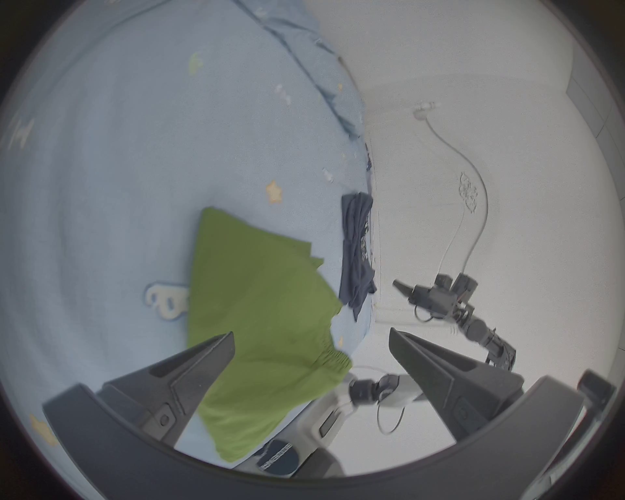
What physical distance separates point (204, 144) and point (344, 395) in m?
0.62

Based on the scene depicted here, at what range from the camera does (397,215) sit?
0.84m

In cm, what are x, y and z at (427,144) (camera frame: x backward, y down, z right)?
(-78.1, -63.5, 68.7)

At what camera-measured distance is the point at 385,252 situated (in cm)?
84.5

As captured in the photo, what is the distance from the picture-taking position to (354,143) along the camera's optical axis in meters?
0.74

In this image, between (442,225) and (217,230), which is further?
(442,225)

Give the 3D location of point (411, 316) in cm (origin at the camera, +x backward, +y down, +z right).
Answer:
(-72.9, 32.9, 49.1)

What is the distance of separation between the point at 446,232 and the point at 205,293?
95.0cm

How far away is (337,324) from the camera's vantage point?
1.458ft

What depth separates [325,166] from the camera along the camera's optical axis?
0.43 metres

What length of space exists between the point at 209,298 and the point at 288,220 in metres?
0.18

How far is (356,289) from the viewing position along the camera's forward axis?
1.720ft

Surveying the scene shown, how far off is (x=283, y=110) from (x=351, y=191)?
393mm

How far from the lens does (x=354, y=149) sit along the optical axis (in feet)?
2.34

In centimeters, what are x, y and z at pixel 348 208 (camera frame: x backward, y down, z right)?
(-54.4, -13.9, 12.0)

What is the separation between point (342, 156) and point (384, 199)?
45.0cm

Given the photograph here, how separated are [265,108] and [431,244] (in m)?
0.86

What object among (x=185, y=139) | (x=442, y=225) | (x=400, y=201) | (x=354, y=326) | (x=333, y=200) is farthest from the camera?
(x=400, y=201)

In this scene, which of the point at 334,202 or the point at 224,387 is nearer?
the point at 224,387

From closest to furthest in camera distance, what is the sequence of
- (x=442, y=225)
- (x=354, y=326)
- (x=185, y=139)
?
1. (x=185, y=139)
2. (x=354, y=326)
3. (x=442, y=225)

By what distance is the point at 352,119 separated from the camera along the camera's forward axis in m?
0.59

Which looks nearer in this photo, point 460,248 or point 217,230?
point 217,230

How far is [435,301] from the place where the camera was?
0.29 meters
